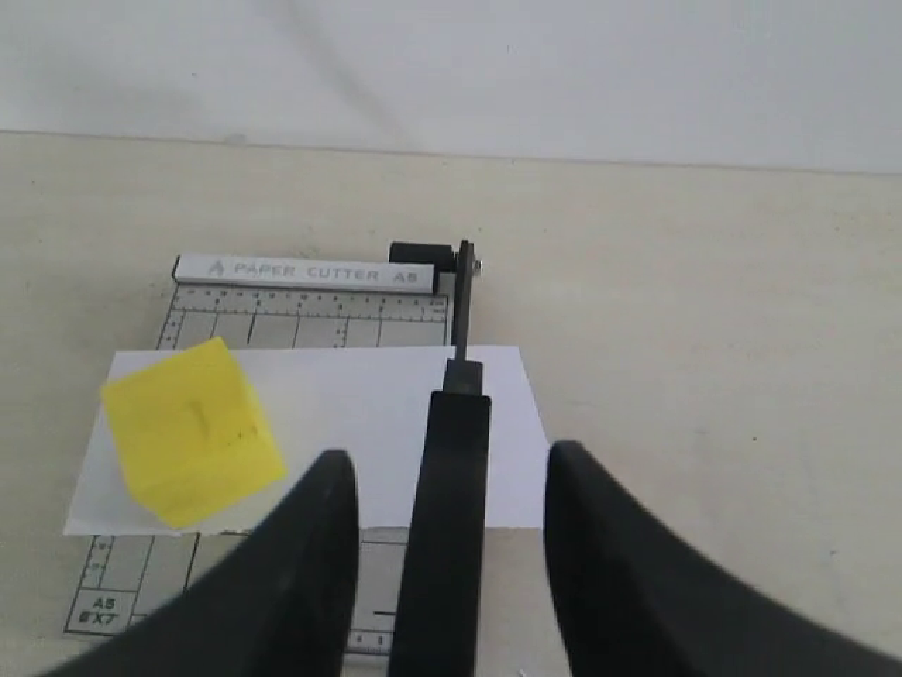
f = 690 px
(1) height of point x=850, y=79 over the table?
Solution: 8.5 cm
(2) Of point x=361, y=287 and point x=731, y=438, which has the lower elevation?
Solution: point x=731, y=438
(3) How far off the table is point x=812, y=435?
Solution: 0.0 cm
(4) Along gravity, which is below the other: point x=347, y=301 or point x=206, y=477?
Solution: point x=347, y=301
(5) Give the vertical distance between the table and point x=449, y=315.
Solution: 3.7 cm
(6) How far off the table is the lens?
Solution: 39.4 cm
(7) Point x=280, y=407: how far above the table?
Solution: 3.6 cm
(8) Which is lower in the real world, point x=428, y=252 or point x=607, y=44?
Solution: point x=428, y=252
